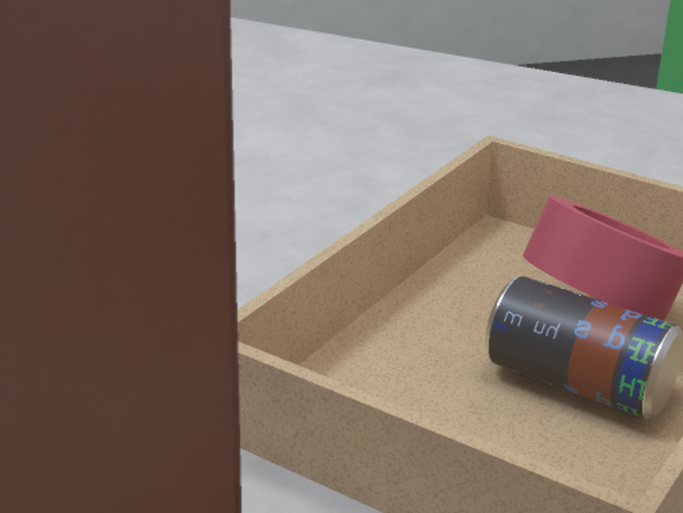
Question: Check whether the spot at x=79, y=413 lies at a greater depth than the spot at x=344, y=255. Write 1 for yes and 0 for no.
Answer: 0

Question: Depth reading at the can seen at x=585, y=346?
Answer: Roughly 31.3 inches

Question: Work out how far the spot at x=389, y=387 is from the camera's viewpoint.
Answer: Roughly 33.2 inches

Question: Find the depth of the spot at x=21, y=177.
Answer: Roughly 11.3 inches

